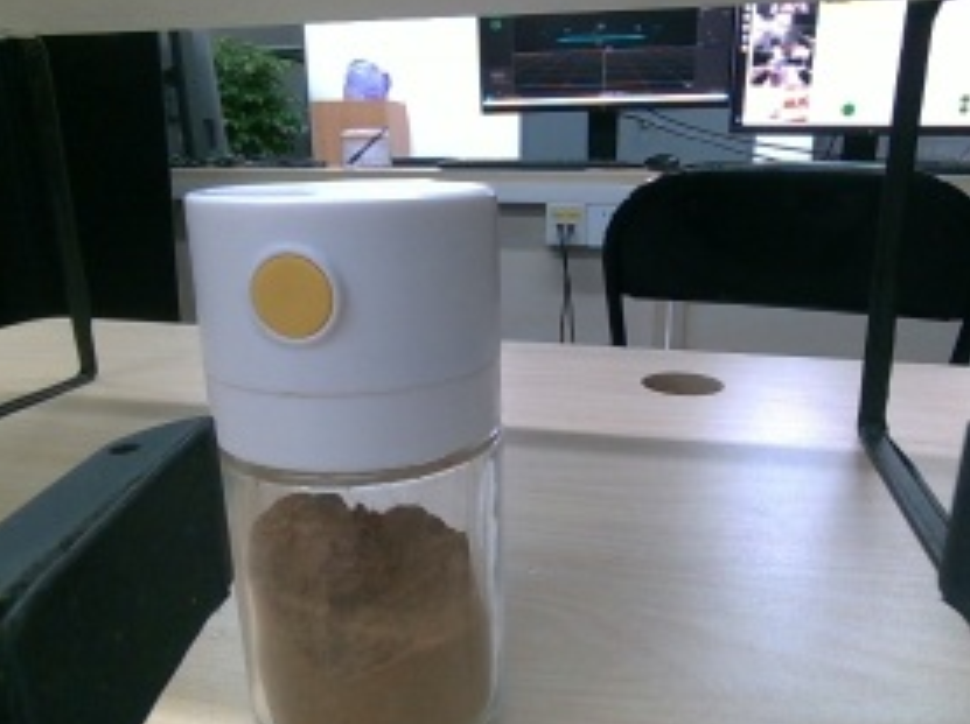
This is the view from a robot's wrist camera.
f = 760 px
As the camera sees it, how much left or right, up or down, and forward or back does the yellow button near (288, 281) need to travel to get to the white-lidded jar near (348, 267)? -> Right by 1.0 cm, up by 0.2 cm, forward by 0.0 cm.
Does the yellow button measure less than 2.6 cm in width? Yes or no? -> Yes.
